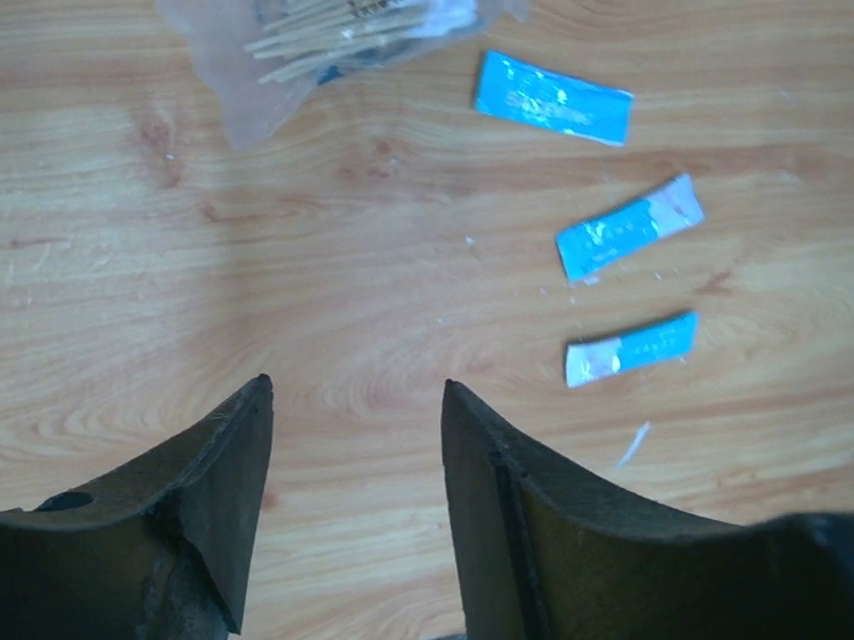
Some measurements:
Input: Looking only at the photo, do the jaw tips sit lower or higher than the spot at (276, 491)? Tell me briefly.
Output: In the photo, the jaw tips appear higher than the spot at (276, 491).
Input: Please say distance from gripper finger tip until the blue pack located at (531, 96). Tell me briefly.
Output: approx 0.171 metres
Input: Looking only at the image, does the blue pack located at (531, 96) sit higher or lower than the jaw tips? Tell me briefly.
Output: The blue pack located at (531, 96) is higher in the image.
